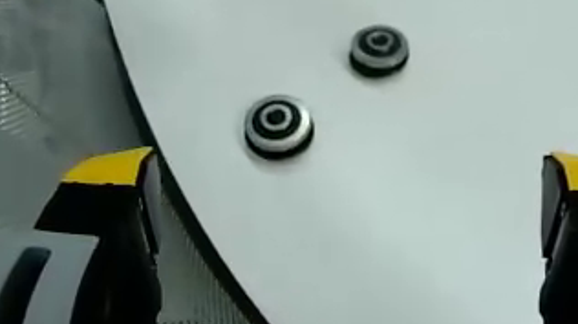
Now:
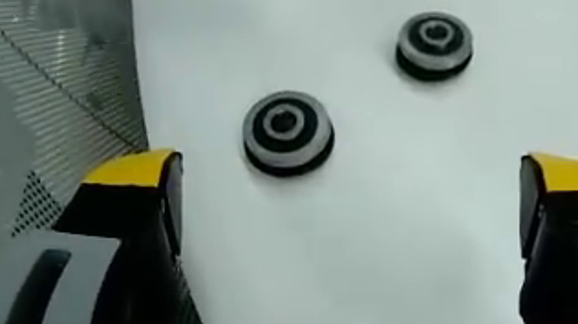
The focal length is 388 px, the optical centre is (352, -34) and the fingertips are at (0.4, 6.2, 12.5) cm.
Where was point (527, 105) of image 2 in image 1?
[473, 98]
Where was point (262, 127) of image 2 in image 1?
[259, 121]
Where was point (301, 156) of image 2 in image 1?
[290, 142]
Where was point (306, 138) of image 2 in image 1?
[293, 128]
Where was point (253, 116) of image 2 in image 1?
[251, 114]
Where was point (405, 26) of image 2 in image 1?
[354, 37]
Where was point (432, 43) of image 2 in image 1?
[377, 48]
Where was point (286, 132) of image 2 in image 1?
[278, 124]
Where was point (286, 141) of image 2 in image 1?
[278, 131]
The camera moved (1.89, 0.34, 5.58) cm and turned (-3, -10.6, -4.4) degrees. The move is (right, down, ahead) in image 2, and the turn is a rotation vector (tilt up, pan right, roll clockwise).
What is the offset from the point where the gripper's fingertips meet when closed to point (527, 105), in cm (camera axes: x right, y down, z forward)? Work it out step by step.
Same point in image 1: (473, 98)
Lens distortion: too large to triangulate
Depth ~ 18.6 cm
Right of the camera ~ 9.5 cm
Down from the camera ~ 7.6 cm
From the fingertips = (right, down, depth) - fingertips = (9.5, 7.6, 18.6) - (0.4, 6.2, 12.5) = (9.1, 1.4, 6.1) cm
Between the fingers? no
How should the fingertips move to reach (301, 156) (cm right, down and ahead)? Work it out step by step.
Same point in image 1: (290, 142)
Lens distortion: noticeable, but triangulation still works here
With the camera's turn undone = (290, 142) rotated by (3, 10.6, 4.4) degrees = (351, 113)
Parallax in x = 351 - 301 = 50 px
Pixels from centre = 351 - 352 = -1 px
Depth = (focal length * move right - pixels from centre * move ahead) / parallax = (388 * 1.89 - (-1) * 5.58) / 50 = (733.32 - (-5.58)) / 50 = 738.9 / 50 = 14.8 cm
Right of the camera ~ -2.1 cm
Down from the camera ~ 8.0 cm
From the fingertips = (right, down, depth) - fingertips = (-2.1, 8.0, 14.8) - (0.4, 6.2, 12.5) = (-2.5, 1.8, 2.3) cm
Between the fingers? no
